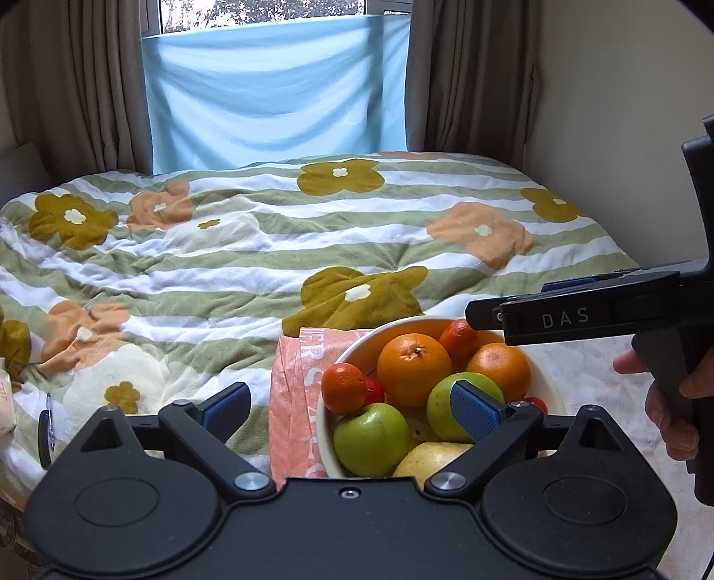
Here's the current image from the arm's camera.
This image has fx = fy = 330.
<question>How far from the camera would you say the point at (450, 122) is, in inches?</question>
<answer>Roughly 48.5 in.</answer>
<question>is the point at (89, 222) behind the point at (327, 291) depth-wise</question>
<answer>Yes</answer>
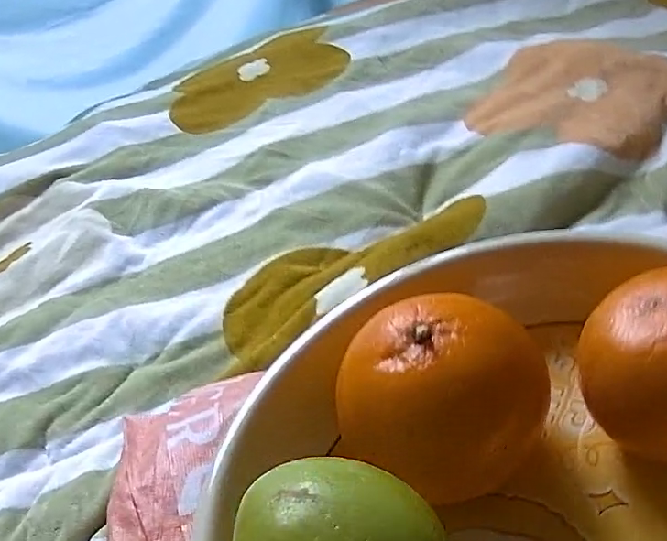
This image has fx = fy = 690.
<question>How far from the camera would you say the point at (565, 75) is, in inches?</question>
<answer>Roughly 30.4 in.</answer>
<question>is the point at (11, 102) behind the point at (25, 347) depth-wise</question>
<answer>Yes</answer>
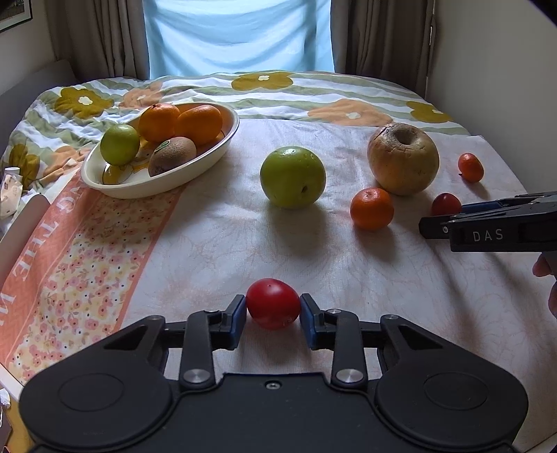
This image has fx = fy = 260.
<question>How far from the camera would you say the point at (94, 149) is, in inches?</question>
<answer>Roughly 10.5 in.</answer>
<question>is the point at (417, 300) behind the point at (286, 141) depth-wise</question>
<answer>No</answer>
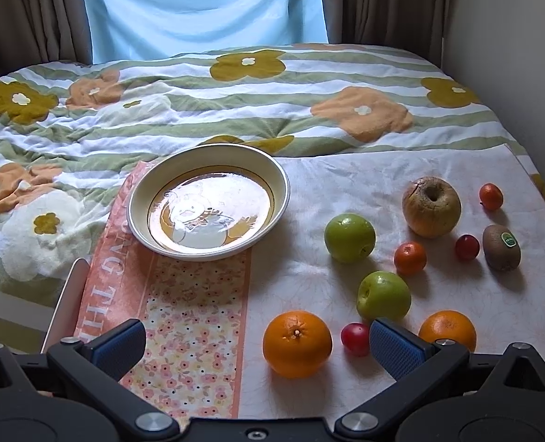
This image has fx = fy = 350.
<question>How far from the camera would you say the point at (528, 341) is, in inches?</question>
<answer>Roughly 11.6 in.</answer>
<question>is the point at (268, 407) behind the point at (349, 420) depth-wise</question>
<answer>Yes</answer>
